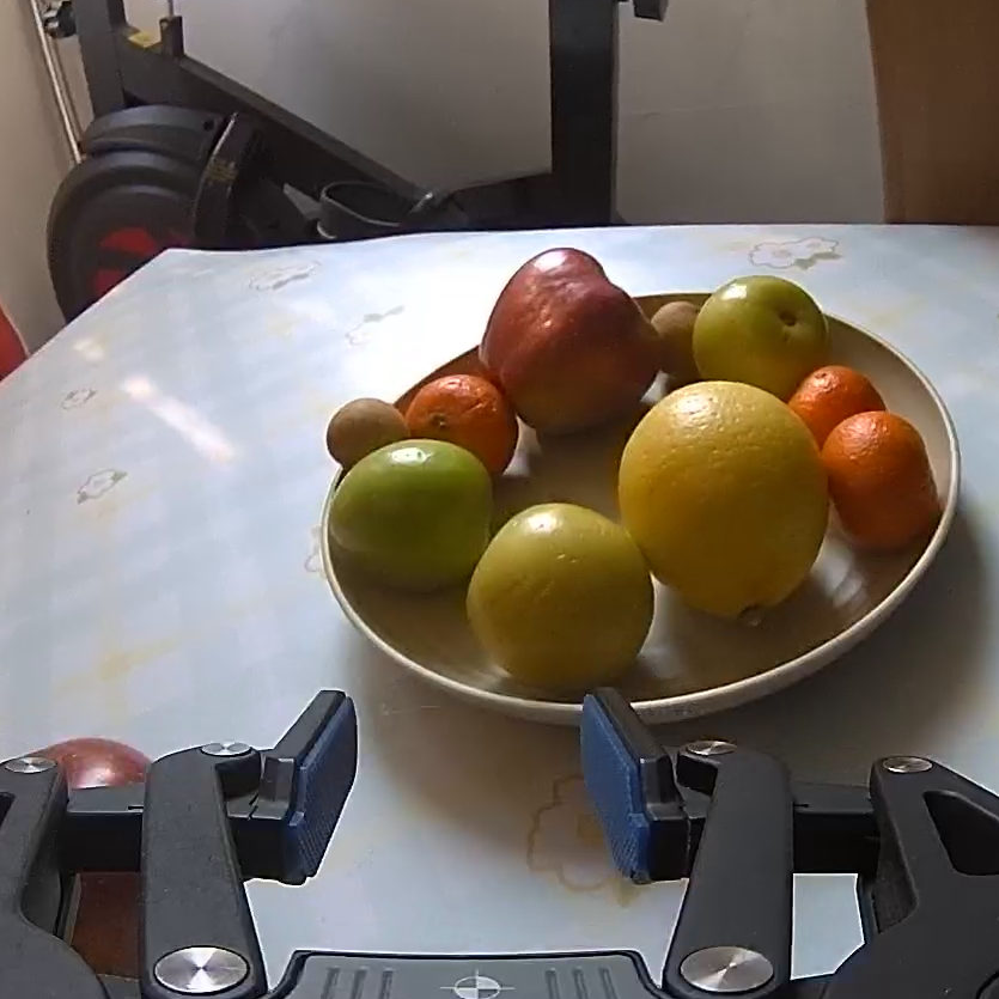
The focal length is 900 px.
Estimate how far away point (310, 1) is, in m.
1.07
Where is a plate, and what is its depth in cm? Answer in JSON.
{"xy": [702, 664], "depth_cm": 22.5}
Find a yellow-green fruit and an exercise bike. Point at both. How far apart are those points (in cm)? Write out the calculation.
Yellow-green fruit: at (723, 491), depth ≈ 20.9 cm
Exercise bike: at (192, 157), depth ≈ 94.6 cm
Gap across the image ≈ 54.7 cm
Depth gap = 94.6 − 20.9 = 73.7 cm
Distance = √(gap across the image² + depth gap²) = √(54.7² + 73.7²) = 91.8 cm
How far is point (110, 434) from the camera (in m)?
0.44
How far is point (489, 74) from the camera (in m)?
1.06
